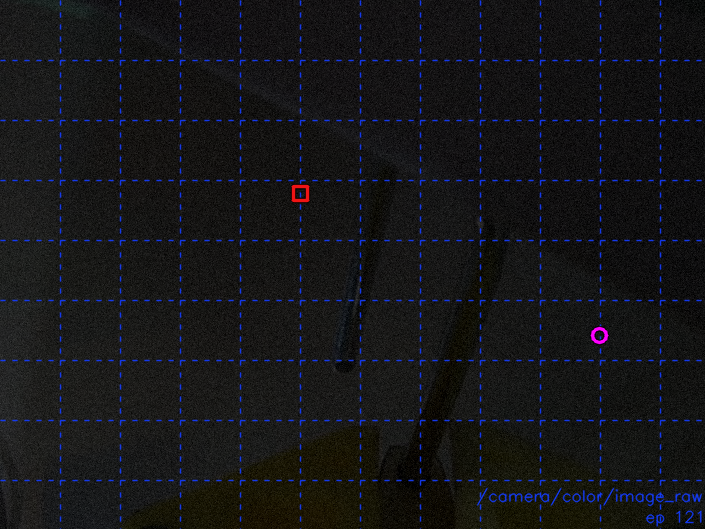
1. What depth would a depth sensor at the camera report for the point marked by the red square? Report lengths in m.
0.165 m.
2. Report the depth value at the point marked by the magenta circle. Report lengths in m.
0.105 m.
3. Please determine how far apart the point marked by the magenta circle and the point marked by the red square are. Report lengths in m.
0.085 m.
